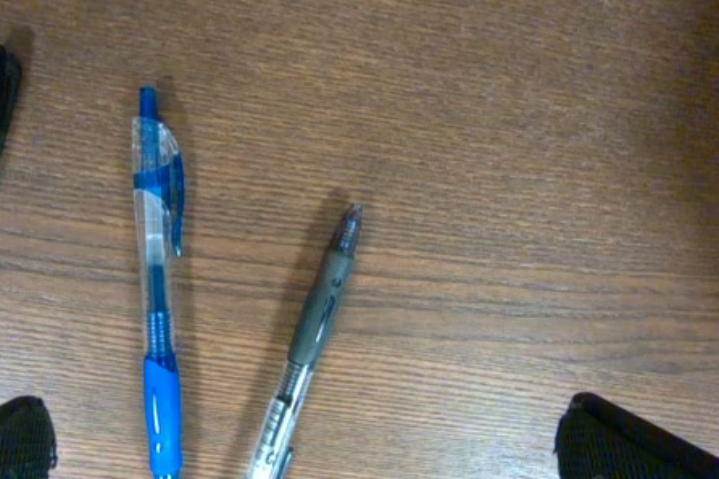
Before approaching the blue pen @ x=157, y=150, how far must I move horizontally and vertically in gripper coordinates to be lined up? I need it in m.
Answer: Left 0.050 meters, then up 0.023 meters
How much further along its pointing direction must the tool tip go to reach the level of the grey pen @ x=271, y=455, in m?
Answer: 0.057 meters
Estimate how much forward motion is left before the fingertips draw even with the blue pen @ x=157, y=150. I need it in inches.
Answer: 3.7 inches
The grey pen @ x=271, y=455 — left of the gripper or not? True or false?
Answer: True
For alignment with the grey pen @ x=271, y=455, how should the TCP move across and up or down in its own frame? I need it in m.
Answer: Left 0.014 meters, then down 0.073 meters
